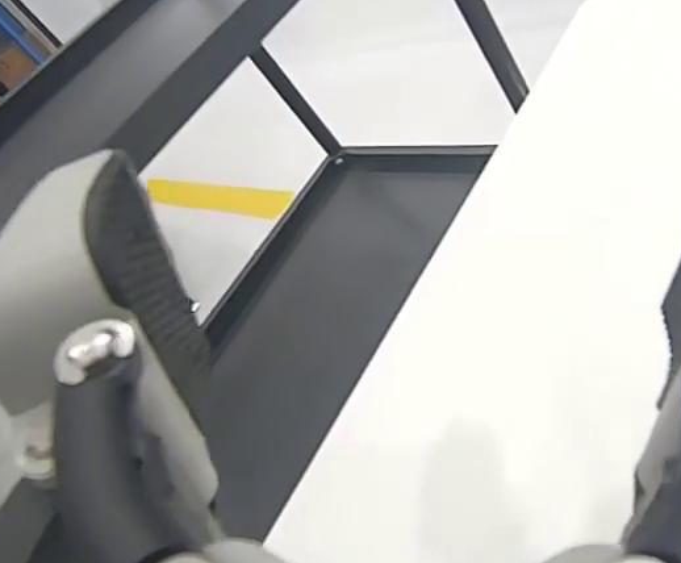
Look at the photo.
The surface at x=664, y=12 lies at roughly 32.4 cm from the camera.
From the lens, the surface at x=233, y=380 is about 77.1 cm away.
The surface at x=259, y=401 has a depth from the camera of 72.4 cm.
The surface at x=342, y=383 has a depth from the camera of 66.6 cm.
